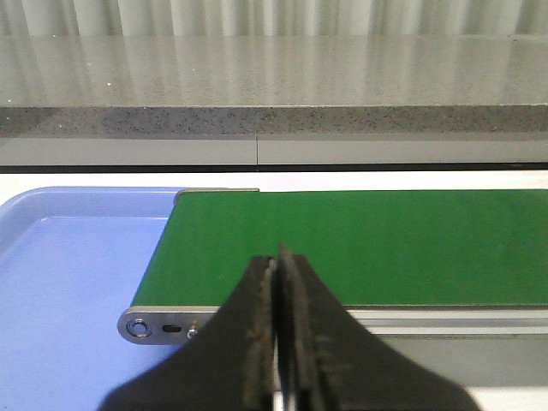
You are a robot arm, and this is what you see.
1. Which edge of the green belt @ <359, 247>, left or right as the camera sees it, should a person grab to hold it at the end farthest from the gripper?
Right
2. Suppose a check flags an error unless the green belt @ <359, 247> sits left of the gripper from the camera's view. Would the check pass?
No
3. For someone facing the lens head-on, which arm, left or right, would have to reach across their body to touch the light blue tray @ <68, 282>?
Left
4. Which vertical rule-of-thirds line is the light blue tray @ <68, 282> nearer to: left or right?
Left
